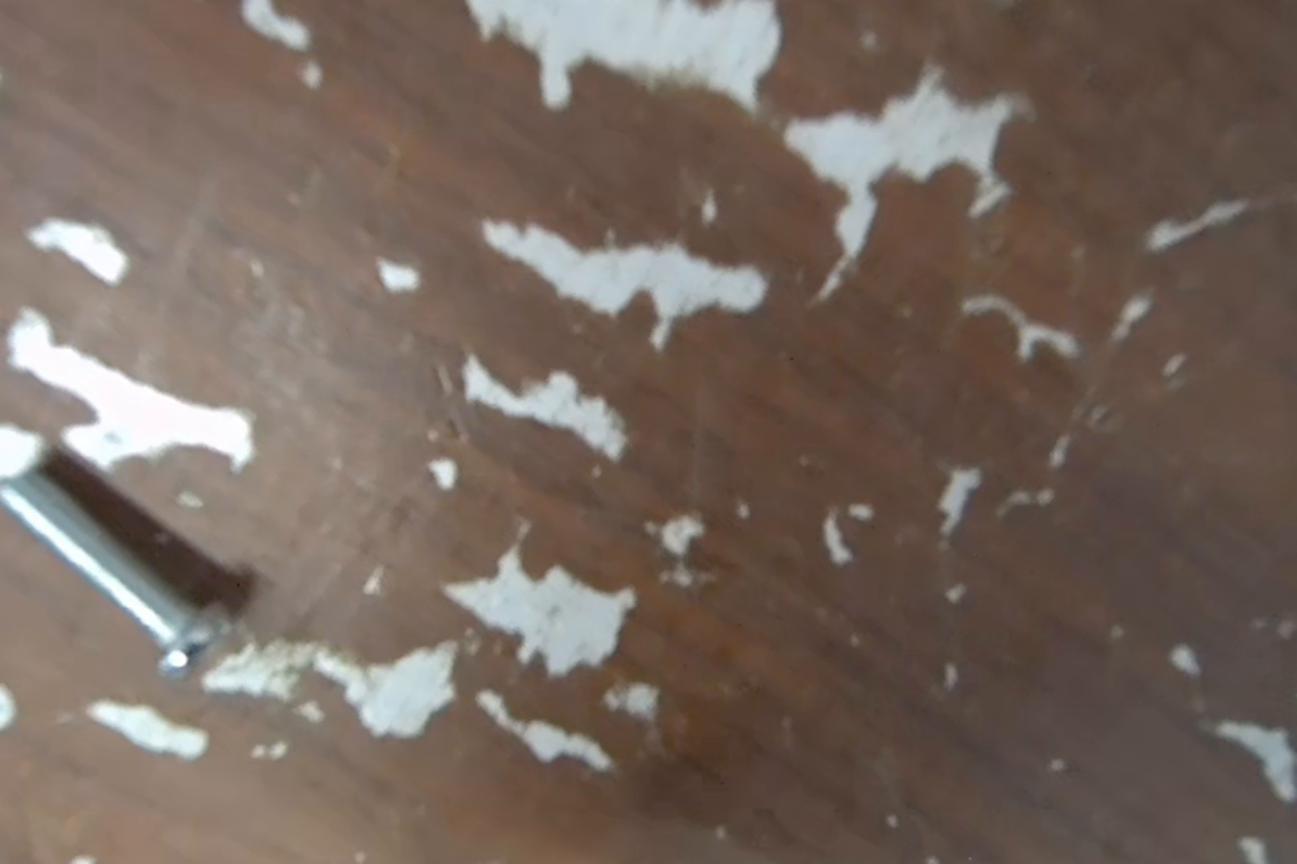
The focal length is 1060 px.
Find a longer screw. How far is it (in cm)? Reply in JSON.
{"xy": [59, 521], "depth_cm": 9.3}
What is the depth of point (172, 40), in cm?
8.6
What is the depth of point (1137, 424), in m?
0.095
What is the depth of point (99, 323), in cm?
9.2
